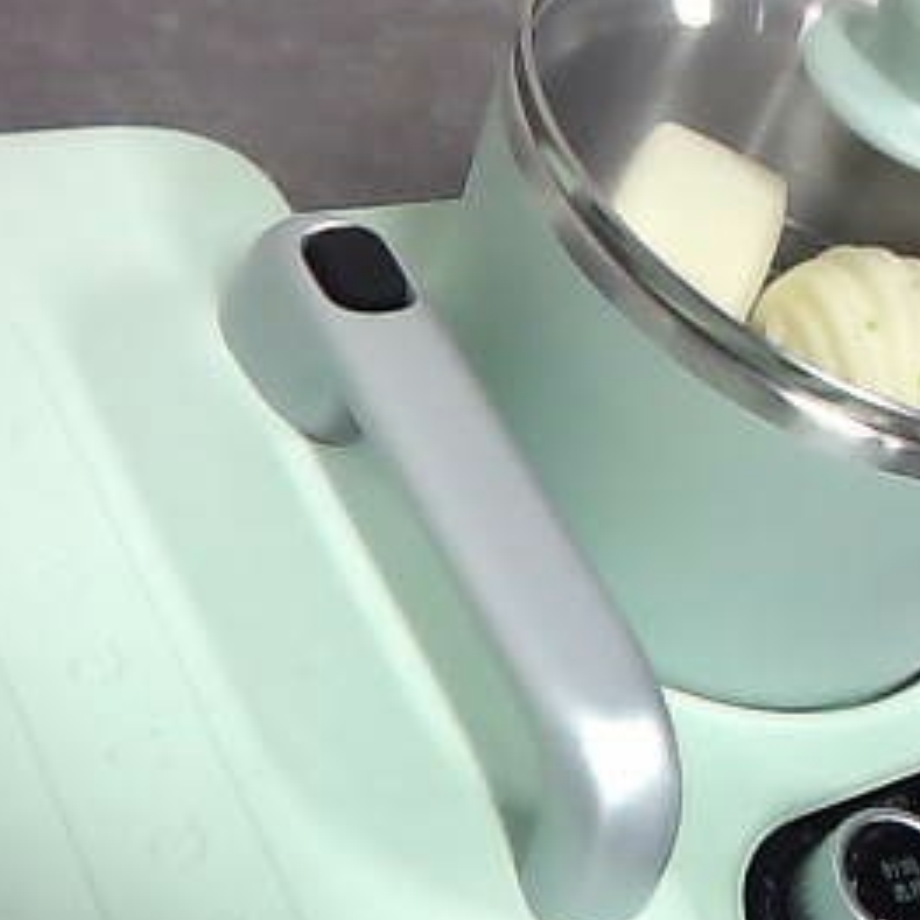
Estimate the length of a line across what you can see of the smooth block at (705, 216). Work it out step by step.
True span ≈ 3.6 cm
Edge pixels: (627, 172), (773, 255)
Span in pixels = √((773 - 627)² + (255 - 172)²) = 168 px
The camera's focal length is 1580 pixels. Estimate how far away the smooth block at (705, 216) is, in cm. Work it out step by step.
Depth = focal length × true span / span in pixels = 1580 × 3.6 / 168 = 33.9 cm
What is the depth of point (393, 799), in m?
0.27
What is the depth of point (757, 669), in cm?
33.7
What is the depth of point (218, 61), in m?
0.50
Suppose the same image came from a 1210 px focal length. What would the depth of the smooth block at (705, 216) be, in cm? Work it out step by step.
Depth = focal length × true span / span in pixels = 1210 × 3.6 / 168 = 25.9 cm
